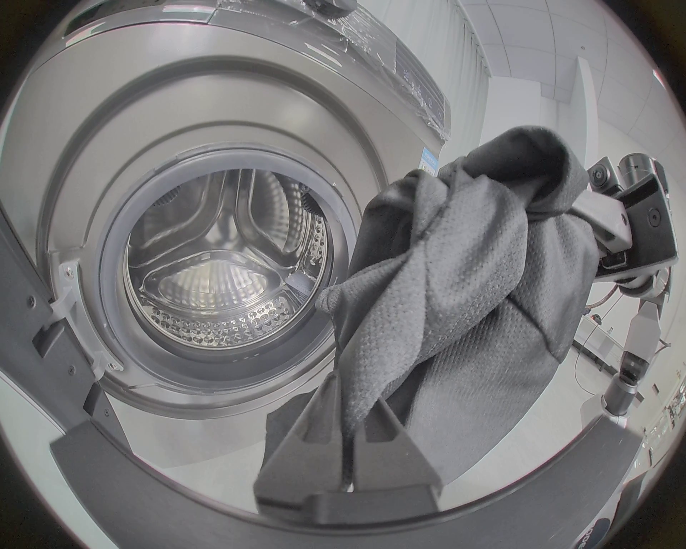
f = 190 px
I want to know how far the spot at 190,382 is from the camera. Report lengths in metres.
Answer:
0.183 metres
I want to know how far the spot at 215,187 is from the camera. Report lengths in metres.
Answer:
0.328 metres
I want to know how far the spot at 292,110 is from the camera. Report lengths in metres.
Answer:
0.129 metres
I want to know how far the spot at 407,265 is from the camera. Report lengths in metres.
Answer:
0.065 metres
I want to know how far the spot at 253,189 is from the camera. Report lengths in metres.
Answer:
0.388 metres
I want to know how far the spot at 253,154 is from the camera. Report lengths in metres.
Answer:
0.129 metres
